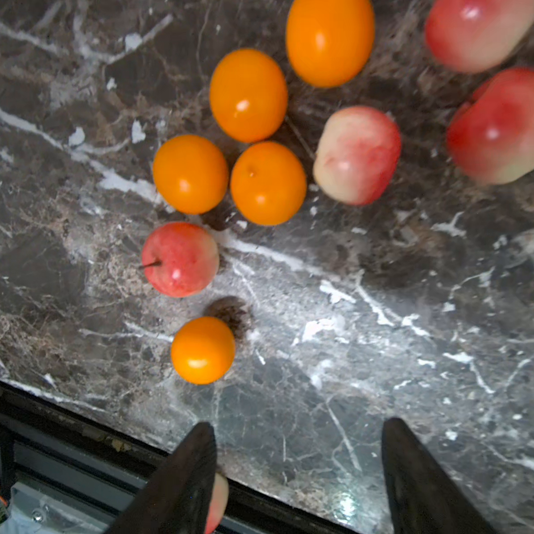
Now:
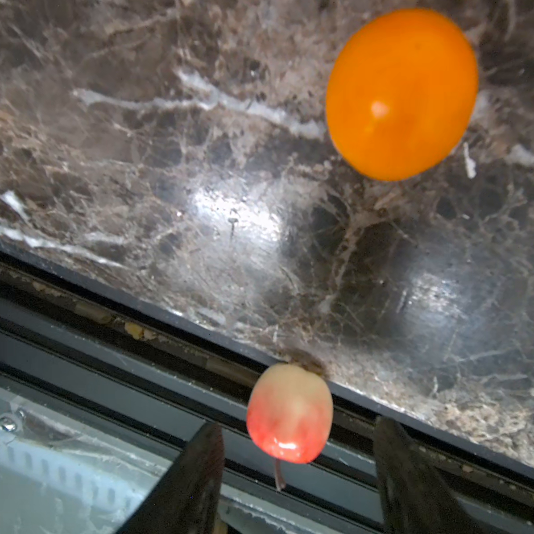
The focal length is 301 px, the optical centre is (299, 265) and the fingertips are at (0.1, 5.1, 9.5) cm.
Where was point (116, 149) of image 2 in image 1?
[99, 354]
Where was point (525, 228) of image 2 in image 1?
[297, 387]
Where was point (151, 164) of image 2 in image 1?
[116, 360]
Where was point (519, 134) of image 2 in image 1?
[277, 345]
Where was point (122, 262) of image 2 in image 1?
[104, 409]
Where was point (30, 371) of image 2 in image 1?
[53, 477]
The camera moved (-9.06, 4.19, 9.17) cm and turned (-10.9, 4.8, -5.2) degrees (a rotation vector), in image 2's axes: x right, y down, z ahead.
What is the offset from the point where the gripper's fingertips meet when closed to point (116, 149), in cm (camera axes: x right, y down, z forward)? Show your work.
In image 1: (99, 354)
Lens distortion: small, but non-square pixels can throw off triangulation
Estimated depth ≈ 10.4 cm
Right of the camera ≈ -6.3 cm
Down from the camera ≈ -3.8 cm
From the fingertips = (right, down, depth) − fingertips = (-6.3, -3.8, 10.4) − (0.1, 5.1, 9.5) = (-6.4, -8.9, 0.9) cm
If I closed now, would that point be between the fingertips? no
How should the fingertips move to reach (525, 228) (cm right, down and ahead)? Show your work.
In image 1: (297, 387)
Lens distortion: small
Without the rotation = (297, 387) rotated by (10.9, -4.8, 5.2) degrees = (264, 323)
Shift in x = 264 − 525 = -261 px
Pixels from centre = 264 − 299 = -35 px
Depth = (focal length × move right − pixels from centre × move ahead) / shift = (301 × (-9.06) − (-35) × 9.17) / (-261) = (-2727.06 − (-320.95)) / (-261) = -2406.11 / (-261) = 9.2 cm
Right of the camera = (x − centre x) × depth / focal length = (525 − 299) × 9.2 / 301 = 6.9 cm
Down from the camera = (y − centre y) × depth / focal length = (228 − 265) × 9.2 / 301 = -1.1 cm
From the fingertips = (right, down, depth) − fingertips = (6.9, -1.1, 9.2) − (0.1, 5.1, 9.5) = (6.8, -6.2, -0.3) cm
If I closed now, would that point be between the fingertips? no
